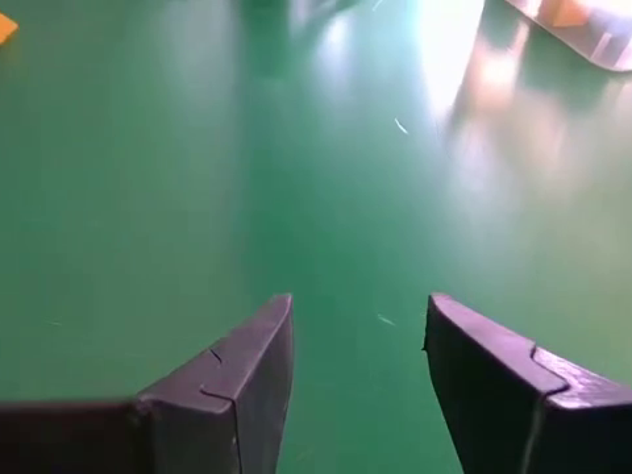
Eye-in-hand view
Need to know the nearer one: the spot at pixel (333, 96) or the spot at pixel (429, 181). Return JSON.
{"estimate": "spot at pixel (429, 181)"}
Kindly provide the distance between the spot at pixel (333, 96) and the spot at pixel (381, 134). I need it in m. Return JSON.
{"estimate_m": 0.05}
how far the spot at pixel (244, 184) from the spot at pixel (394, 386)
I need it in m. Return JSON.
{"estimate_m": 0.12}
